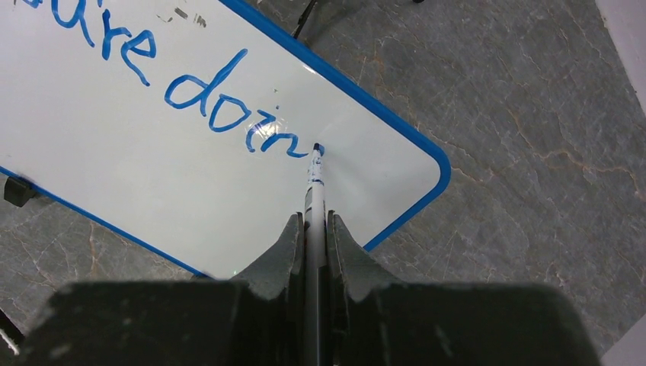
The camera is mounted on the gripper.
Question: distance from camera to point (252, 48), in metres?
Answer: around 0.162 m

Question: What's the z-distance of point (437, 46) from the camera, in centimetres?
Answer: around 35.7 cm

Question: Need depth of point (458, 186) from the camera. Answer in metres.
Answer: around 0.370 m

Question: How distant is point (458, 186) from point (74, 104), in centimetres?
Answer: around 35.4 cm

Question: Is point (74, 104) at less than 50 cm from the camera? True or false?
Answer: true

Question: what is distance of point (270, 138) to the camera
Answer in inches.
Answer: around 7.5 in

